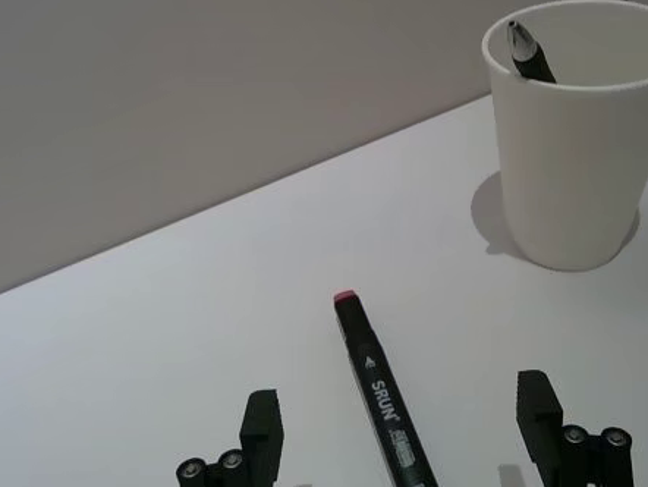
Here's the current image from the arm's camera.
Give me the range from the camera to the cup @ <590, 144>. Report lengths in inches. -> 8.7in
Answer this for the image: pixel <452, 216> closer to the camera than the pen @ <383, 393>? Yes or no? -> no
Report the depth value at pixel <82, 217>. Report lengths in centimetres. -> 34.5cm
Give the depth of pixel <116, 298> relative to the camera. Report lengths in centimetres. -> 30.6cm
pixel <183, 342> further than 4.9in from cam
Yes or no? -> yes
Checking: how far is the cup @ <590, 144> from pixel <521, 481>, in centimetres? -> 13.4cm
